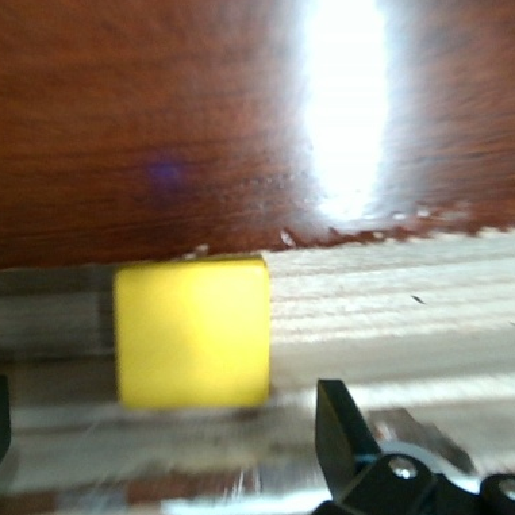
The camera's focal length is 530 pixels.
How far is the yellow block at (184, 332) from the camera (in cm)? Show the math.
True span ≈ 5.1 cm
Opposite edges: (114, 335), (270, 330)
Span in the image = √((270 - 114)² + (335 - 330)²) = 156 px
Distance = focal length · true span / span in the image = 530 · 5.1 / 156 = 17.3 cm
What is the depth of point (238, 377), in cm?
17.1
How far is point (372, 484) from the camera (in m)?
0.100
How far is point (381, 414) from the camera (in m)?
0.177
